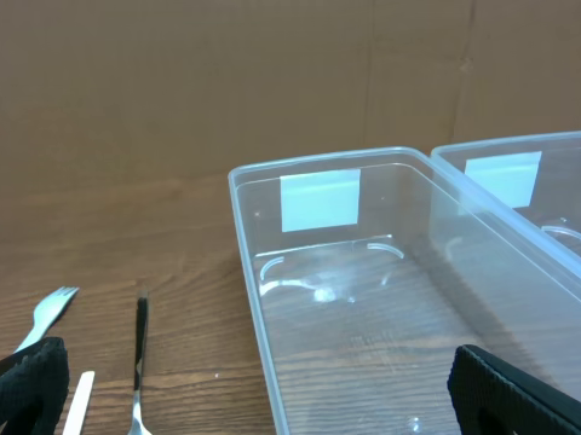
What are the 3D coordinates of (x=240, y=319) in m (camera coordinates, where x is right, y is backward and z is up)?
(-0.043, -0.333, -0.087)

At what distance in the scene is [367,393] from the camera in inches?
10.61

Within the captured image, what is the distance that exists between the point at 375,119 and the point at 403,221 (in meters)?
0.245

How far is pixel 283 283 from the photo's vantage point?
1.221ft

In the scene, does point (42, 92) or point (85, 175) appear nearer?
point (42, 92)

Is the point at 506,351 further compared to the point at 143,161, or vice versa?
the point at 143,161

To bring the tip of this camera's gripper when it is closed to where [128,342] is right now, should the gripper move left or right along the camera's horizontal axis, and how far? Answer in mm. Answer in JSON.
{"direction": "left", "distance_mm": 124}

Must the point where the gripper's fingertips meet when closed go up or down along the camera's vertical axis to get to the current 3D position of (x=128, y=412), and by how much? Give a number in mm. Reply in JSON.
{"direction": "down", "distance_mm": 99}

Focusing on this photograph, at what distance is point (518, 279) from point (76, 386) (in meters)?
0.317

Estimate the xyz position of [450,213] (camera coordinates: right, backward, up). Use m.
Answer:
(0.131, -0.334, 0.003)

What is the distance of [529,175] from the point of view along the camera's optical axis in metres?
0.419

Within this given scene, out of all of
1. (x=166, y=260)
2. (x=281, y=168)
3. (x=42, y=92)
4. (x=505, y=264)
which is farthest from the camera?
(x=42, y=92)

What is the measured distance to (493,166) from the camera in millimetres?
406

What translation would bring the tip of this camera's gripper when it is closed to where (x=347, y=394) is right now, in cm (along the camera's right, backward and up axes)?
(4.7, -17.5, -8.7)

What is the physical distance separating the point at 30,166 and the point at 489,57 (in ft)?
2.266

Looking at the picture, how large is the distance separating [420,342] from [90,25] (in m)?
0.518

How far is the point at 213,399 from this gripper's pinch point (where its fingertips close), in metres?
0.200

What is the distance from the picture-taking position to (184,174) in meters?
0.596

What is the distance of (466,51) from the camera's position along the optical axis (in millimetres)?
582

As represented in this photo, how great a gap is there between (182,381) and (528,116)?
0.652 meters

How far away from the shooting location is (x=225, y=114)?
564mm

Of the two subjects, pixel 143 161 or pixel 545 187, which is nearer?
pixel 545 187

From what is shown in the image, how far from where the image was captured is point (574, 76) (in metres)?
0.631

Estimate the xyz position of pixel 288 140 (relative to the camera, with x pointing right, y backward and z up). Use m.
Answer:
(-0.004, -0.600, 0.117)

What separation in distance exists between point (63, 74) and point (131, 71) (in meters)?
0.089

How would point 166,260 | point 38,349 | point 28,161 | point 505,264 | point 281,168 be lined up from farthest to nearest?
point 28,161 → point 166,260 → point 281,168 → point 505,264 → point 38,349

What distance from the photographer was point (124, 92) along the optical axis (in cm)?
52.4
